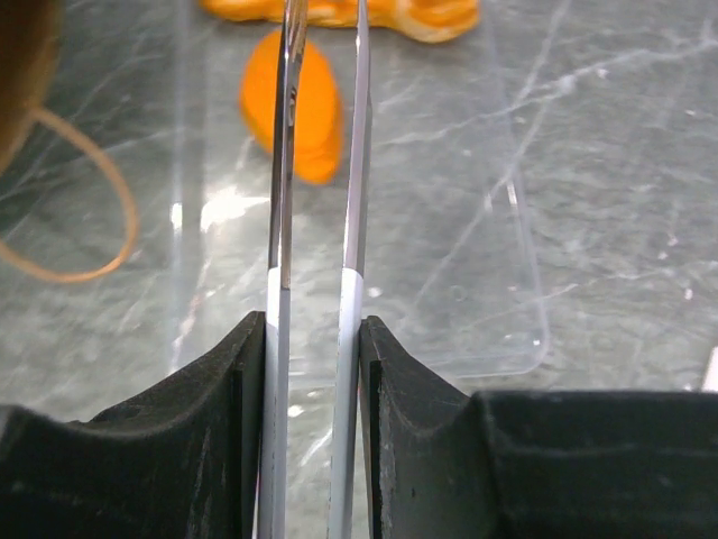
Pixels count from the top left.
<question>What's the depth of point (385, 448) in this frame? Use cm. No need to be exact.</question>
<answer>9 centimeters</answer>
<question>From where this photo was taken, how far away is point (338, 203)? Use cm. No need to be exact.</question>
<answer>35 centimeters</answer>
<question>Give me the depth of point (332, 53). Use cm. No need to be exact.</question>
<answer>39 centimeters</answer>
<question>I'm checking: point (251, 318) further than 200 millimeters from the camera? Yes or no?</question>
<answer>no</answer>
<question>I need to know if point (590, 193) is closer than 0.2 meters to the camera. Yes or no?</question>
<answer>no</answer>
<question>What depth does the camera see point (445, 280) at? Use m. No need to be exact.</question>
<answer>0.35 meters</answer>
